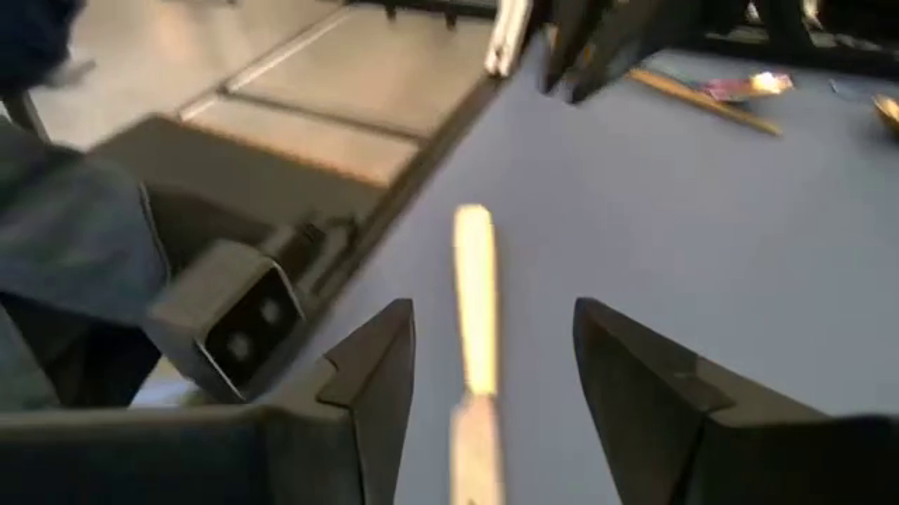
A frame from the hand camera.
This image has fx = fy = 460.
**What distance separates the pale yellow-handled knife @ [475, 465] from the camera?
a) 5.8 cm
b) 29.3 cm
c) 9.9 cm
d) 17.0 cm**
d

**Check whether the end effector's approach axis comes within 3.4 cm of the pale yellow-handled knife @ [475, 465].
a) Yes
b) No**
b

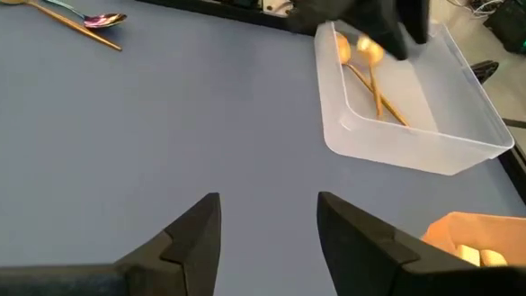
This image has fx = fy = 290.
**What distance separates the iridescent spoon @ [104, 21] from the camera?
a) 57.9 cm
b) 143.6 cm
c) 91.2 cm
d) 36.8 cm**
d

